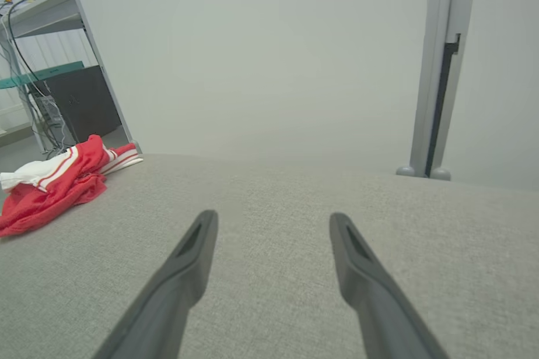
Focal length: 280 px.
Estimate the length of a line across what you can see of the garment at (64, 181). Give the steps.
Actual span ≈ 22.7 cm
Edges: (2, 208), (136, 151)
Span in the image = √((136 - 2)² + (208 - 151)²) = 146 px
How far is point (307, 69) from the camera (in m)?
0.62
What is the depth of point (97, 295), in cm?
24.1
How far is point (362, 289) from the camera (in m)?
0.08
